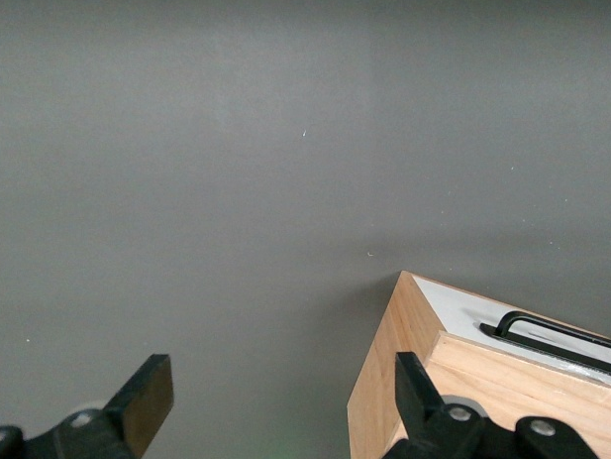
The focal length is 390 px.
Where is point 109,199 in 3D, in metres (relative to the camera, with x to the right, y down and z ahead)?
(-0.302, -0.046, 0.592)

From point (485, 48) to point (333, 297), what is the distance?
1.366 feet

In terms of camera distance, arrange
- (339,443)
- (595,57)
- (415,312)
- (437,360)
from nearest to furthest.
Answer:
(437,360), (415,312), (595,57), (339,443)

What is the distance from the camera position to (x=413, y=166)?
0.56 meters

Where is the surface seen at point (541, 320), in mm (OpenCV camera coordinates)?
(265, 103, 425)

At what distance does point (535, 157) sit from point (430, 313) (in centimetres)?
29.2

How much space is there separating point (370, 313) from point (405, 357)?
47.9 centimetres

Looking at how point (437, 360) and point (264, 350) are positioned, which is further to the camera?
point (264, 350)

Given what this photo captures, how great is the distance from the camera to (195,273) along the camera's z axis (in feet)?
2.00

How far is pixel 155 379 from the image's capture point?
13.6 cm

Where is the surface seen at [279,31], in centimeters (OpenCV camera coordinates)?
(-3.5, -27.2, 52.7)

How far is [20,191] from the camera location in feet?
1.96

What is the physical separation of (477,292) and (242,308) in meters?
0.37

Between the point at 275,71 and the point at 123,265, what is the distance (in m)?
0.38

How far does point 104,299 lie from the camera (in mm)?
630

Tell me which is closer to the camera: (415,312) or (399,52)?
(415,312)

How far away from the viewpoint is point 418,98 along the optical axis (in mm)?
535

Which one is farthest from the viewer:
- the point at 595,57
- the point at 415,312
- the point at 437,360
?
the point at 595,57

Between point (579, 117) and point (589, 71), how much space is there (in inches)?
2.33

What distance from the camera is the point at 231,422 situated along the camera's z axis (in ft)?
2.19

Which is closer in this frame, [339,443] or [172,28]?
[172,28]

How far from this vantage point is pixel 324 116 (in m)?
0.55

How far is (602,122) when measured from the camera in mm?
527
